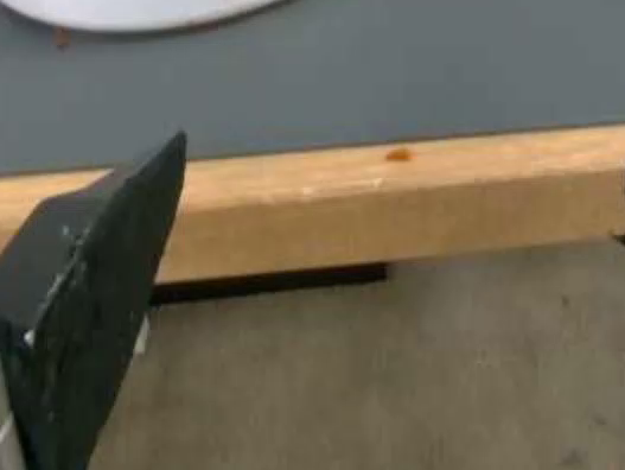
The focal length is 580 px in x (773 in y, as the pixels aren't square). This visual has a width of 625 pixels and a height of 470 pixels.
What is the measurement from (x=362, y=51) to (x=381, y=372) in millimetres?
886

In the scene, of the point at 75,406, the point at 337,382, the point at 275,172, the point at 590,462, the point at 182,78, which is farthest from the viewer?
the point at 337,382

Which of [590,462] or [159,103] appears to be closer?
[159,103]

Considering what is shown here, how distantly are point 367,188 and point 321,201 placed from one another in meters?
0.01

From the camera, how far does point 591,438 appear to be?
920mm

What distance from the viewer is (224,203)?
0.533ft

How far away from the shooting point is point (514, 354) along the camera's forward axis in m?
1.02

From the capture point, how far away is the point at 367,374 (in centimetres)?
104.4

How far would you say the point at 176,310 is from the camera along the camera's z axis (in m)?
1.18

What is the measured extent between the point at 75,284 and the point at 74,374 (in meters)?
0.01

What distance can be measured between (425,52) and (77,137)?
112 mm

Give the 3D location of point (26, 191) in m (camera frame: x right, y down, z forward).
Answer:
(-0.080, -0.010, 0.170)

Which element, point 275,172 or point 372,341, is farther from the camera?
point 372,341

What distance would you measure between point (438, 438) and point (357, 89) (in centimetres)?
84.6

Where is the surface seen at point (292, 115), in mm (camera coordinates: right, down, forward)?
(-6, -28, 177)

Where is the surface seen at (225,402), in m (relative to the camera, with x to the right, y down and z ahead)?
(-0.148, 0.217, 1.048)

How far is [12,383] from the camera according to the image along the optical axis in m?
0.08

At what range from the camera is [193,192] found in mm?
164

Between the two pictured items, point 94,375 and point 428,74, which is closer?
point 94,375

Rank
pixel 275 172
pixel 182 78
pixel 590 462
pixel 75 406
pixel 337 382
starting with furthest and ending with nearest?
pixel 337 382, pixel 590 462, pixel 182 78, pixel 275 172, pixel 75 406

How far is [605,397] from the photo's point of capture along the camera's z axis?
0.95m

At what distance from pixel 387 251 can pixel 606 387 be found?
94.9 centimetres

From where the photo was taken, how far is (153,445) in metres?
1.02
